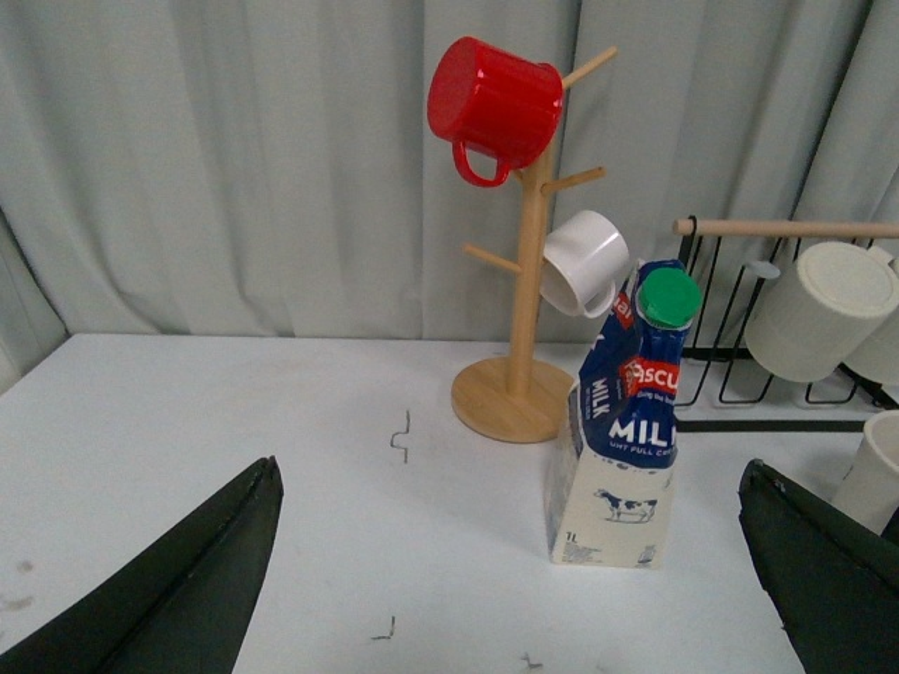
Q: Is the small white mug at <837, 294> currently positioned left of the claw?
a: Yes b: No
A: b
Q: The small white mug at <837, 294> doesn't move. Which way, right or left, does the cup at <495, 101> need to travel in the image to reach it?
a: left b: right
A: b
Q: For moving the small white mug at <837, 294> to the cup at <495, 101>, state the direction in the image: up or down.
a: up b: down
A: a
